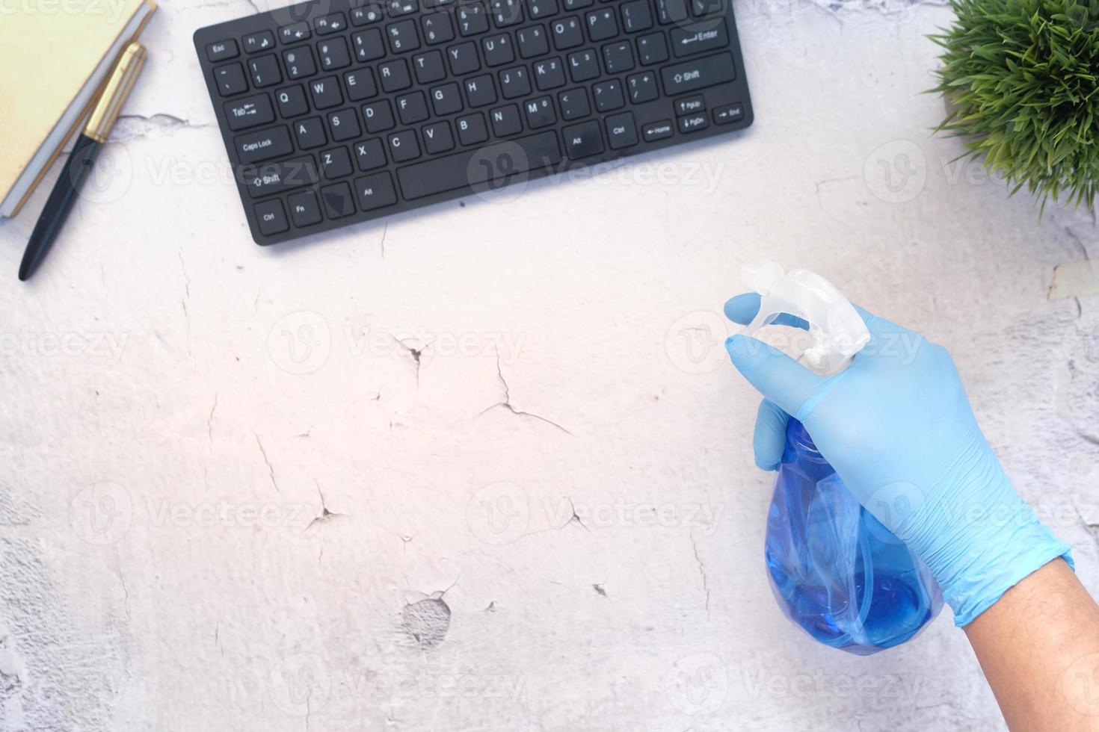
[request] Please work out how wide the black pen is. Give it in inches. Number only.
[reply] 0.5
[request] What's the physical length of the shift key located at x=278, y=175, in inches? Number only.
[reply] 1.6
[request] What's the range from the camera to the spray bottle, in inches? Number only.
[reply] 19.2
